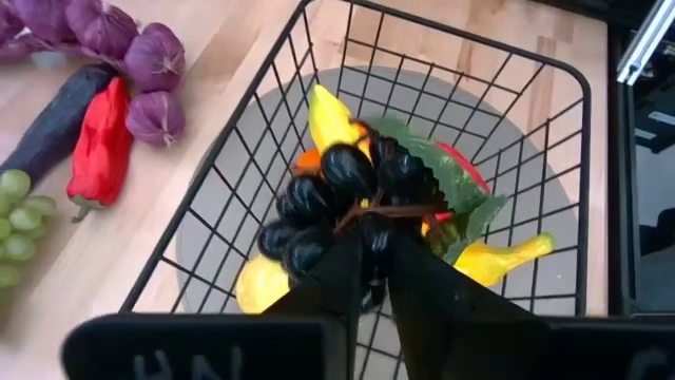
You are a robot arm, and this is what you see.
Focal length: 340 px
**The dark purple vegetable located at column 45, row 146: nearer than 50 centimetres to the end effector's fingertips? Format: JSON**
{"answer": true}

